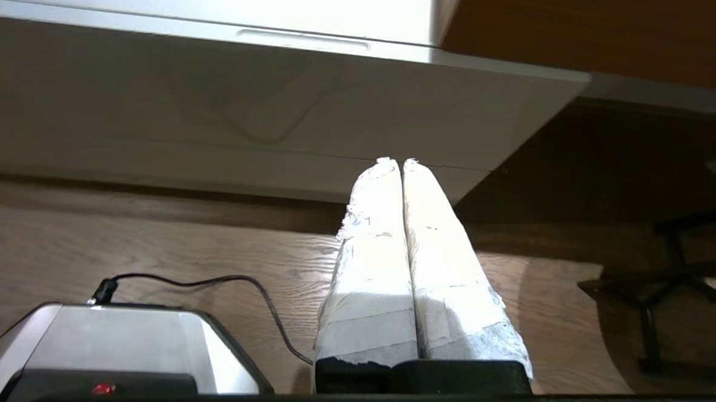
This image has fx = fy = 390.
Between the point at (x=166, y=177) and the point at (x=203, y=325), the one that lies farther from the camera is the point at (x=166, y=177).
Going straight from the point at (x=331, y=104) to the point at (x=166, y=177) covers 0.458 meters.
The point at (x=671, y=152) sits 0.976 meters from the camera.
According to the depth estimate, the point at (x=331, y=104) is 0.445 meters from the camera.
